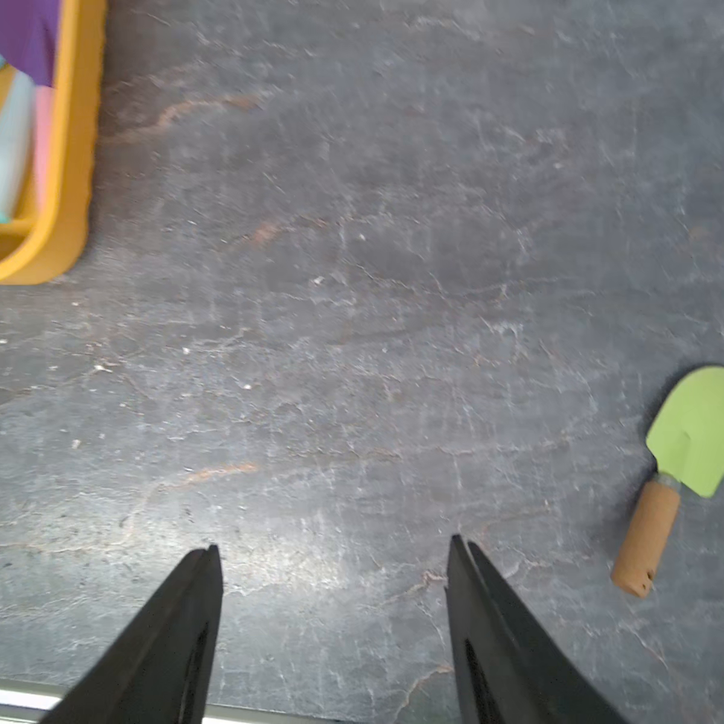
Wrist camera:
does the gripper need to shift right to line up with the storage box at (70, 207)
no
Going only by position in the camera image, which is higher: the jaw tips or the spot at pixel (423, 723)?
The jaw tips are higher in the camera image.
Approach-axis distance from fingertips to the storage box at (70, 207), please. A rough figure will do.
8 in or so.
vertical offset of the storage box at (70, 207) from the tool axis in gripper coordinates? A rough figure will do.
You'd move 2 in up.
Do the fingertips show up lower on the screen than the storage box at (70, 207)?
Yes.
